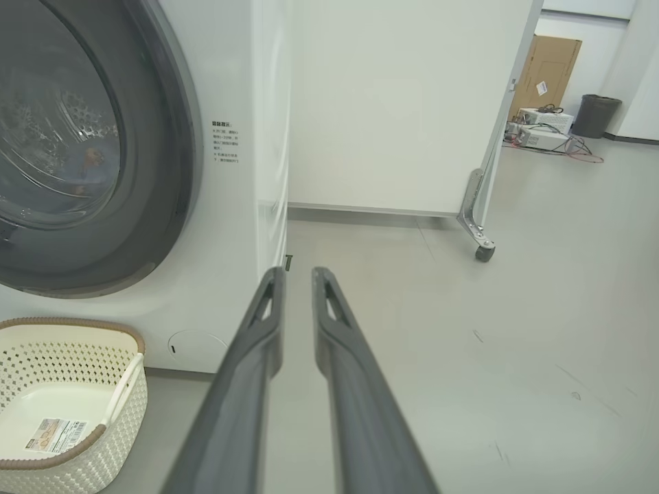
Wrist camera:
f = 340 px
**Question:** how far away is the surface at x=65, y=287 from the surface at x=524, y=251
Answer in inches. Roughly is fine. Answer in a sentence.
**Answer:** The vector from the surface at x=524, y=251 to the surface at x=65, y=287 has a length of 47in.

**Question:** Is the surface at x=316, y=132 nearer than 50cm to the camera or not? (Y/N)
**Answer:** N

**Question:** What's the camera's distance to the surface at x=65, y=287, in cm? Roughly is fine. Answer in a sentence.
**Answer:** Relative to the camera, the surface at x=65, y=287 sits at a depth of 42cm.

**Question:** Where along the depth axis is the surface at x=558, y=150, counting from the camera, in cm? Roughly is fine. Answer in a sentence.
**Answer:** The z-distance from the camera to the surface at x=558, y=150 is 230cm.

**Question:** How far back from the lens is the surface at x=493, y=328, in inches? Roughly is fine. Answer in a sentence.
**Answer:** From the lens, the surface at x=493, y=328 is about 31in away.

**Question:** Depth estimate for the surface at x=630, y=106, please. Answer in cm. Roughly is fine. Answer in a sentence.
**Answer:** Looking through the camera, the surface at x=630, y=106 is about 272cm away.

